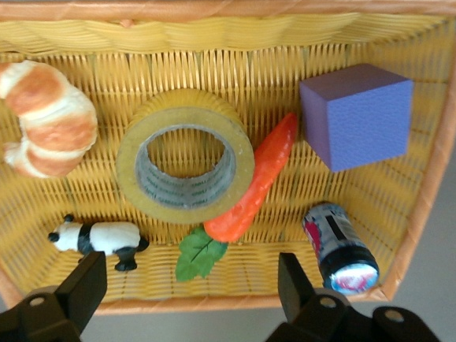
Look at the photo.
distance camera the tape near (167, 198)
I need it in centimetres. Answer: 27.3 cm.
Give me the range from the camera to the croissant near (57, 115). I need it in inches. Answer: 8.8 in.
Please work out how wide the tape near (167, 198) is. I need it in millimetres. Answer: 107 mm.
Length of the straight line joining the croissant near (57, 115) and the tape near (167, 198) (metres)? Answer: 0.112 m.
